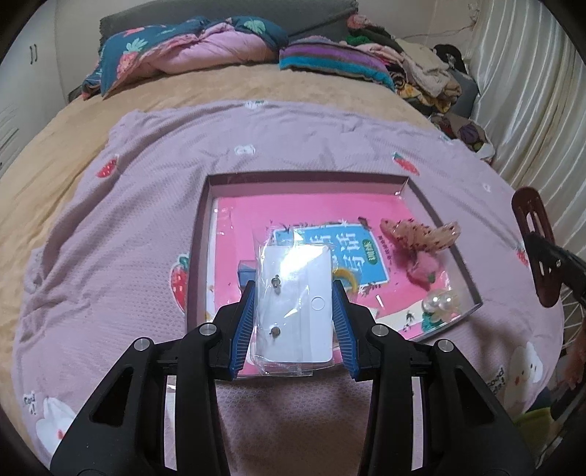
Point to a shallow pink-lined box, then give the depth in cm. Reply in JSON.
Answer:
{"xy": [304, 177], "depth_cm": 29.5}

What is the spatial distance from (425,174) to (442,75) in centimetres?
156.5

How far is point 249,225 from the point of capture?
26.6 centimetres

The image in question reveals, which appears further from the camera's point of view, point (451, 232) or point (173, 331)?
point (451, 232)

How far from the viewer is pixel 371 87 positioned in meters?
0.840

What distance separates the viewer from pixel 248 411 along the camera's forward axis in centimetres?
14.2

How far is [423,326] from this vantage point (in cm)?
20.4

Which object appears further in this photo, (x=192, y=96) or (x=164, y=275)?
(x=192, y=96)

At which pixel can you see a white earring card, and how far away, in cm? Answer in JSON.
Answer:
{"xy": [293, 289], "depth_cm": 11.3}

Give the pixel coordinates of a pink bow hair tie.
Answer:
(418, 238)

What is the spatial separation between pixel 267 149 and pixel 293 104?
23.8 cm

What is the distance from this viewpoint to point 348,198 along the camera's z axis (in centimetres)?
31.7

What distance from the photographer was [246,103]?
476 mm

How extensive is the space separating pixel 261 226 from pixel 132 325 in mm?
186

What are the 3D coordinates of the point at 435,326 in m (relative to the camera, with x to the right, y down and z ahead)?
(0.162, 0.106, 0.202)

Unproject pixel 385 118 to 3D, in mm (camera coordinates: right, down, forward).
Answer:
(290, -358, 590)

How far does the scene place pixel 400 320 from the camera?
208mm

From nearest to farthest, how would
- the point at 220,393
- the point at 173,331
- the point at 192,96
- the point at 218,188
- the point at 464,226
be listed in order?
the point at 220,393 < the point at 173,331 < the point at 218,188 < the point at 464,226 < the point at 192,96

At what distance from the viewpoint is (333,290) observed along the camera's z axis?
0.372 ft

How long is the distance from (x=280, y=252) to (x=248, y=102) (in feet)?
1.623
